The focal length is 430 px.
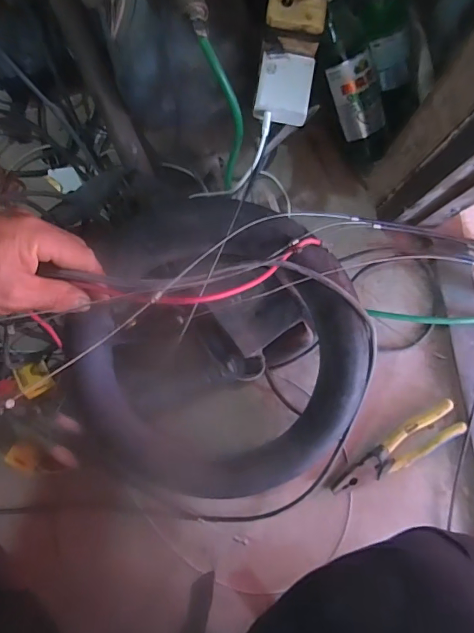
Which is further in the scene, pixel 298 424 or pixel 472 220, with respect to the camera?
pixel 472 220

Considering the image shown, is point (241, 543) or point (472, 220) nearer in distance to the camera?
point (241, 543)

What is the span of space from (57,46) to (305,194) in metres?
0.396

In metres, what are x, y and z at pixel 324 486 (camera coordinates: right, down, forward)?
(0.116, 0.225, 0.573)

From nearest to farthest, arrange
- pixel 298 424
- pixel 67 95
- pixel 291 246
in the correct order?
pixel 291 246
pixel 298 424
pixel 67 95

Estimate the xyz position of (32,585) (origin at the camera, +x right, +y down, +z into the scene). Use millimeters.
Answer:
(-250, 328, 530)

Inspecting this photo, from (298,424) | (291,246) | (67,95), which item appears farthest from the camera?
(67,95)

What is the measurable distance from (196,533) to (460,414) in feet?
1.273

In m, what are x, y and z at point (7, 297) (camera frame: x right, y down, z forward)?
(-0.161, -0.014, 0.305)

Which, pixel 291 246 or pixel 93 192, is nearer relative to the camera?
pixel 291 246

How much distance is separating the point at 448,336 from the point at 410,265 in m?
0.111

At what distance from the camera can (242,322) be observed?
504 millimetres

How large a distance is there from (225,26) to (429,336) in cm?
47.7

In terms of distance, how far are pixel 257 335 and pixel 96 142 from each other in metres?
0.371

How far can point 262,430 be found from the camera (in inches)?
23.13

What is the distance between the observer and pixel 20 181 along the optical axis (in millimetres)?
624

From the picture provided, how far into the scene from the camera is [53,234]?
31.8 centimetres

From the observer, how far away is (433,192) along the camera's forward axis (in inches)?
18.75

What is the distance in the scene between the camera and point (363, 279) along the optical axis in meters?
0.617

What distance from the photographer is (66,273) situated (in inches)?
13.20

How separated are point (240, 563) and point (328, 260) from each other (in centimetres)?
41.0

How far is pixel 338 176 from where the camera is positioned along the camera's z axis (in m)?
0.614

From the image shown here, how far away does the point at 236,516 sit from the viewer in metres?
0.574
